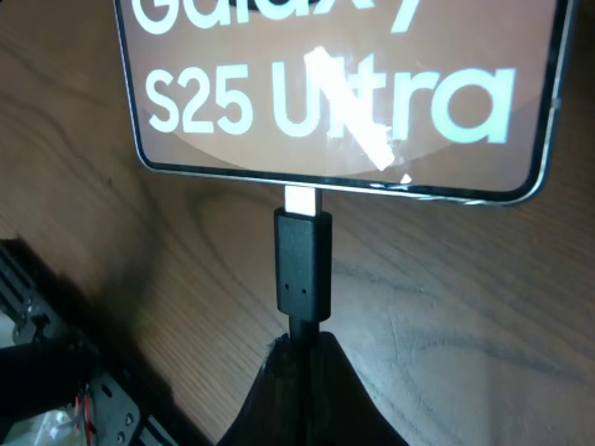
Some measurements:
### Order the spot at pixel (366, 271) and the spot at pixel (288, 25) by distance to the camera: which is closest?
the spot at pixel (288, 25)

### Order the spot at pixel (443, 234) and the spot at pixel (339, 357) by distance to the camera: which is closest?
the spot at pixel (339, 357)

### Order the spot at pixel (195, 113) and the spot at pixel (568, 269) by distance to the camera: which is closest?
the spot at pixel (195, 113)

